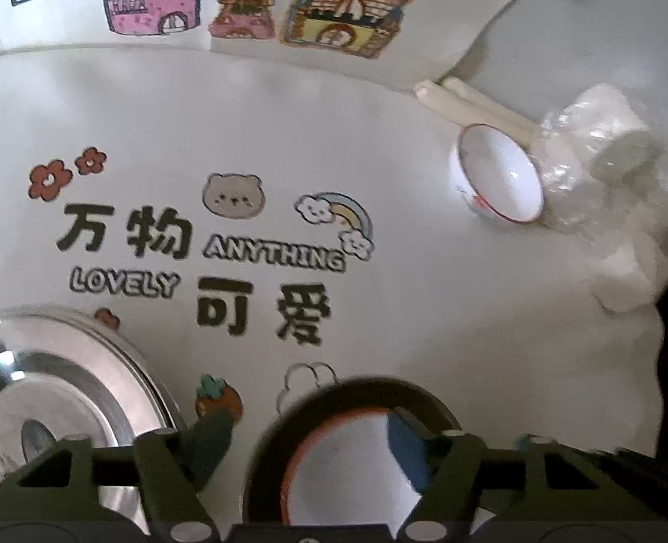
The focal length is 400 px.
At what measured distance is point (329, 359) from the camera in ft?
0.810

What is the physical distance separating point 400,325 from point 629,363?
0.309 meters

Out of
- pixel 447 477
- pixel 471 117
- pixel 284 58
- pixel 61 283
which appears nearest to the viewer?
pixel 447 477

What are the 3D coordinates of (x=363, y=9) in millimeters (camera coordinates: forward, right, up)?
(261, 26, 204)

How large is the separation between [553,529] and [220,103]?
307 mm

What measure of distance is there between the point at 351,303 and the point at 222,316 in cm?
8.4

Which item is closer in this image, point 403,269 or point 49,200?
point 49,200

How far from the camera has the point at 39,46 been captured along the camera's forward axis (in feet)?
0.764

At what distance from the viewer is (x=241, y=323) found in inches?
9.26

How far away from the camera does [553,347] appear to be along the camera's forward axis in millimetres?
317

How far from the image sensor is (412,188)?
1.016ft

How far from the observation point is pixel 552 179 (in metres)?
0.309

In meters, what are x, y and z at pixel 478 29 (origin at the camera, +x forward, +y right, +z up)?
(0.272, 0.120, 0.203)

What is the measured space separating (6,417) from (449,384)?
0.959 ft

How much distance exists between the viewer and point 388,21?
27.2 centimetres

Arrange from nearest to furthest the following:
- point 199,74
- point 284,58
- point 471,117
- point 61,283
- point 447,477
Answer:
point 447,477 → point 61,283 → point 199,74 → point 284,58 → point 471,117

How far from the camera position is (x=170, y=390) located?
209 millimetres

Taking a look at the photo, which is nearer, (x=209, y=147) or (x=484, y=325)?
(x=209, y=147)

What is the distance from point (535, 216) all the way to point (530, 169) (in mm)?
52

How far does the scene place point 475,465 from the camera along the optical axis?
0.079m

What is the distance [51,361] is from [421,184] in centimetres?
28.7

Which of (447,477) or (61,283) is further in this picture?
(61,283)

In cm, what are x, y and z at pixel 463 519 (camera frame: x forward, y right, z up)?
(5.9, 2.4, -4.3)
